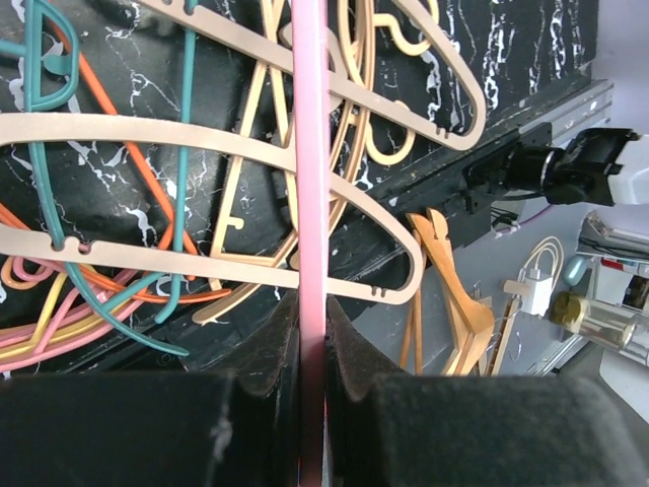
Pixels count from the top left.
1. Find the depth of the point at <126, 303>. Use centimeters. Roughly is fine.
The point at <126, 303> sits about 29 cm away.
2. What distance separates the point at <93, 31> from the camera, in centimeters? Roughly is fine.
Its depth is about 26 cm.
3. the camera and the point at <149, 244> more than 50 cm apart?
no
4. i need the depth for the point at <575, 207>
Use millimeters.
The camera is 730 mm from the point at <575, 207>.
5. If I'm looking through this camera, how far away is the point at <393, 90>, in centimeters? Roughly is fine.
The camera is 42 cm from the point at <393, 90>.
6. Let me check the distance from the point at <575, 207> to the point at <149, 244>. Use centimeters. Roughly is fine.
The distance is about 74 cm.
